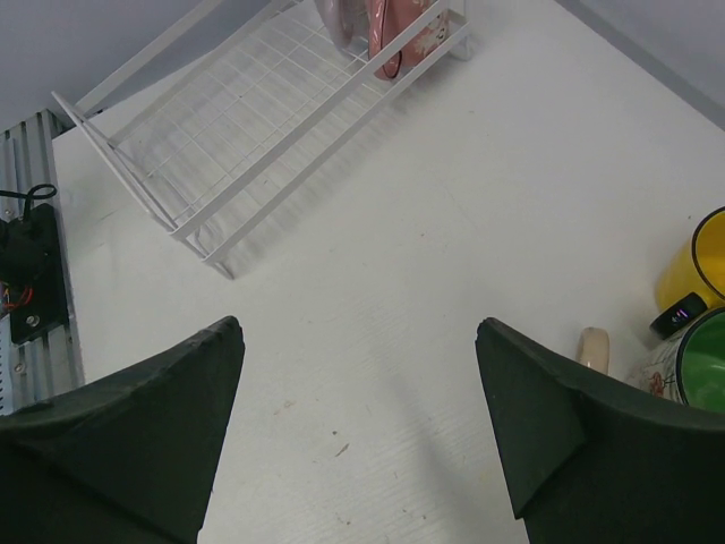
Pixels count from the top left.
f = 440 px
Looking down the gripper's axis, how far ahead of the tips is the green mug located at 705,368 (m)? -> 0.077
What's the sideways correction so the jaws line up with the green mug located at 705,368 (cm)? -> right by 26.4
